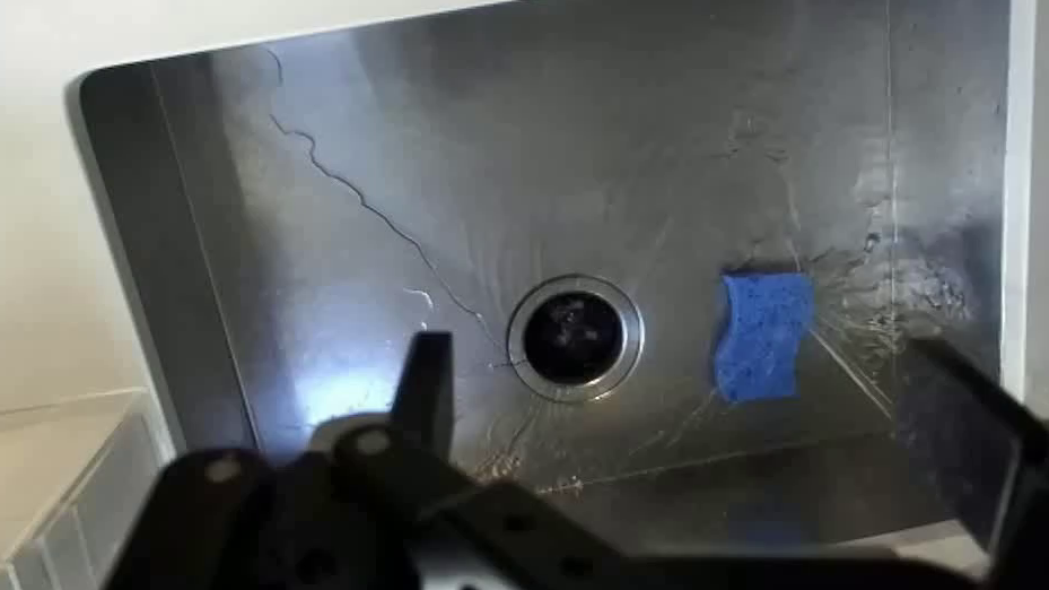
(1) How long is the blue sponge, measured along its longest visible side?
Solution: 112 mm.
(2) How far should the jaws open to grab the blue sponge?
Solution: 65 mm.
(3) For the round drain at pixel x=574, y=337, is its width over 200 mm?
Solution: No.
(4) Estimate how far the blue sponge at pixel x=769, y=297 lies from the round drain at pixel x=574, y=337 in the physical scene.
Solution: 167 mm.
